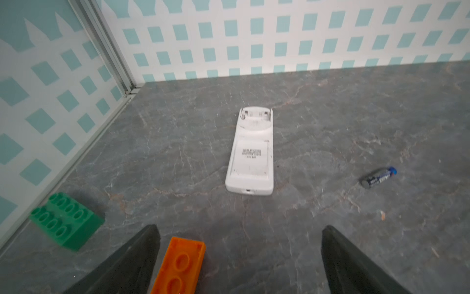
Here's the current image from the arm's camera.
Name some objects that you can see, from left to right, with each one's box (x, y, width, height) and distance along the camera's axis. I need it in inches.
1. green toy brick: [30, 192, 74, 59], 6.4 in
2. orange toy brick: [151, 237, 55, 57], 5.3 in
3. white remote control: [225, 107, 49, 88], 7.7 in
4. blue battery: [361, 167, 36, 22], 7.4 in

